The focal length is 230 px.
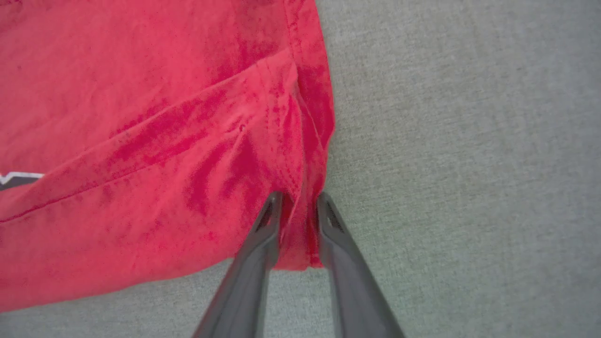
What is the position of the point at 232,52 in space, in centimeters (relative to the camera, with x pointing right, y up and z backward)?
(-3.4, 6.0, -11.9)

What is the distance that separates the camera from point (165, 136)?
0.12 meters

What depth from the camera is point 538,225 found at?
110mm

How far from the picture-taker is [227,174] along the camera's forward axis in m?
0.11

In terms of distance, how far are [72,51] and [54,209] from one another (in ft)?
0.30

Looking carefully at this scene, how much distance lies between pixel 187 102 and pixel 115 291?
11.3cm

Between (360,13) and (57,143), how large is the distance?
184 mm

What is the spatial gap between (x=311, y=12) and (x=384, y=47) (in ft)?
0.14

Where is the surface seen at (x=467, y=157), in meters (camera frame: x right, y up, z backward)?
(0.084, 0.005, -0.113)

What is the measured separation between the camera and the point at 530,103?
0.11 m

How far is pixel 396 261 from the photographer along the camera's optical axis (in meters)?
0.11

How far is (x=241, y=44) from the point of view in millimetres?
119

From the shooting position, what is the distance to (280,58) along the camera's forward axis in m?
0.11

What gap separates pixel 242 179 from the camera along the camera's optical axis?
0.371 feet

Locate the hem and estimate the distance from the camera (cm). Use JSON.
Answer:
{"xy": [141, 141], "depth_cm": 11.7}
